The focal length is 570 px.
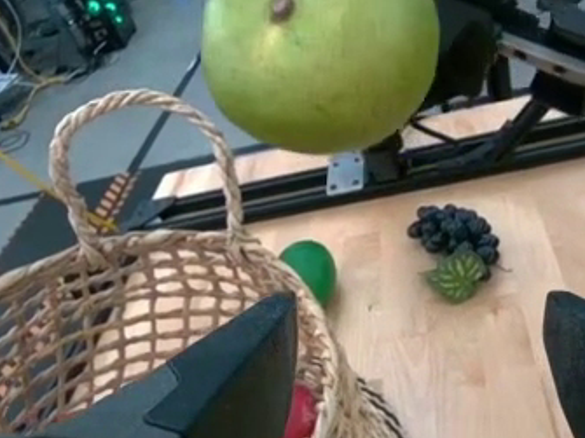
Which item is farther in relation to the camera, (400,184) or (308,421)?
(400,184)

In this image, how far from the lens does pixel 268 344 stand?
86 millimetres

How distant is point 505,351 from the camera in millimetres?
493

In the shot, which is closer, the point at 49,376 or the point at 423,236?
the point at 49,376

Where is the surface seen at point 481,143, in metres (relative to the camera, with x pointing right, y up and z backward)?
(0.250, 0.099, -0.722)

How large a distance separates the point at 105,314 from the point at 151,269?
7.1 cm

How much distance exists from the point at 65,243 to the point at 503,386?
8.247ft

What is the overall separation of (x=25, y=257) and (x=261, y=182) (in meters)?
2.20

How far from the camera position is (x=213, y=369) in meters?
0.07

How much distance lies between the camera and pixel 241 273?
465 mm

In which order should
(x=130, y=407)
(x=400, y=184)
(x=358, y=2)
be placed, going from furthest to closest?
(x=400, y=184)
(x=358, y=2)
(x=130, y=407)

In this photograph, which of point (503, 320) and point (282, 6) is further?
point (503, 320)

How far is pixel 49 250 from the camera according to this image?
8.769ft

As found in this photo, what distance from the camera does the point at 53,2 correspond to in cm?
460.5

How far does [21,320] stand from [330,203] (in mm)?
405

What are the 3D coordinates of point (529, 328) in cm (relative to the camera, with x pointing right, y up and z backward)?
(22.2, -10.3, -50.1)

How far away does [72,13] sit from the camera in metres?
4.74

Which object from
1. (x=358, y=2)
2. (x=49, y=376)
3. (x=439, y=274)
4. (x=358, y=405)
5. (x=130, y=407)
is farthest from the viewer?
(x=439, y=274)

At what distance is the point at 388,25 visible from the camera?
0.541 feet

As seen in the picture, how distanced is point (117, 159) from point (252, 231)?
2593 mm

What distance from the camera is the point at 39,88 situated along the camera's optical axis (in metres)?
4.58

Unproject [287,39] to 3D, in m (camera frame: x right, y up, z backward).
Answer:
(-0.001, 0.053, -0.167)

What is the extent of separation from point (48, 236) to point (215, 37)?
111.42 inches
